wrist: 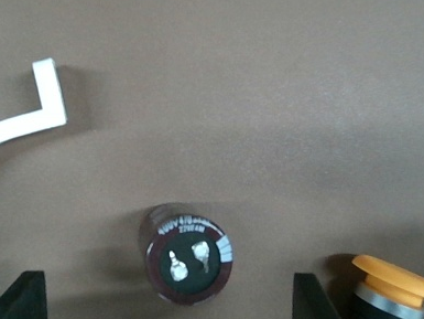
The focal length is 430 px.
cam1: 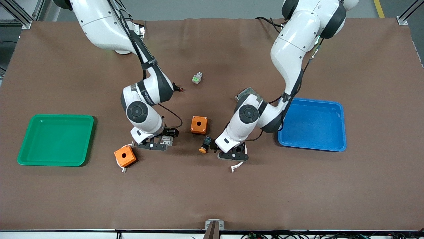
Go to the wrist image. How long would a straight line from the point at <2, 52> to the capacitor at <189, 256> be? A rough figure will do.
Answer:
113 mm.
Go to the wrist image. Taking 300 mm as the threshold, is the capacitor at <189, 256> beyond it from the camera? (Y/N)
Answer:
N.
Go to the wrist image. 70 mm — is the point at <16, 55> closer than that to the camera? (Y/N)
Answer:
N.
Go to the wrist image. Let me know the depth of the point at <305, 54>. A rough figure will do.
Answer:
201 mm.
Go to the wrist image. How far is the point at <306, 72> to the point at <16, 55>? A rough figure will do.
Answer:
129 mm.
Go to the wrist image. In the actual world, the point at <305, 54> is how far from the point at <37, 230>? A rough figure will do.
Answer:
142 mm.
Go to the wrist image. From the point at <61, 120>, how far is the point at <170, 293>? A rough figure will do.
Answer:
72 mm.
